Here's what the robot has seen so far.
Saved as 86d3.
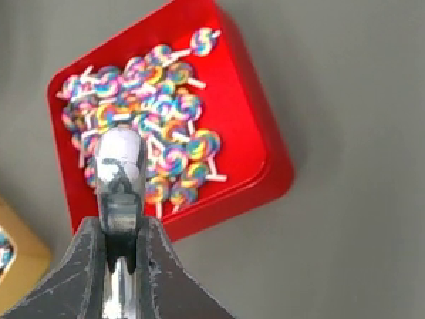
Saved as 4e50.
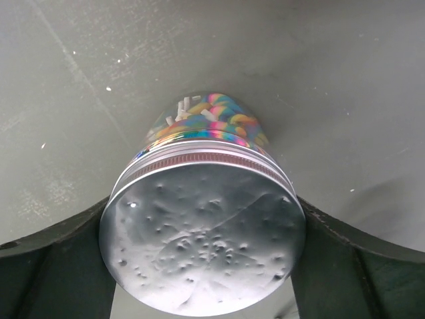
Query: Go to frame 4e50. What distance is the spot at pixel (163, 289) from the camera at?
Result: 4.5 inches.
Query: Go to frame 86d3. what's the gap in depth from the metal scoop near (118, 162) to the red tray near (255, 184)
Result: 12.0 inches.
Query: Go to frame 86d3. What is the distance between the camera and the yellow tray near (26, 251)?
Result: 20.3 inches.
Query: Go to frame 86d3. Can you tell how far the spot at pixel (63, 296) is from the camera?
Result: 3.7 inches.
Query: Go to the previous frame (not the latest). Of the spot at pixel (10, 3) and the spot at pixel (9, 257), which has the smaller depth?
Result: The spot at pixel (9, 257).
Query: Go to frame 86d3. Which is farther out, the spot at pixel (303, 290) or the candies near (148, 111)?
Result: The candies near (148, 111).
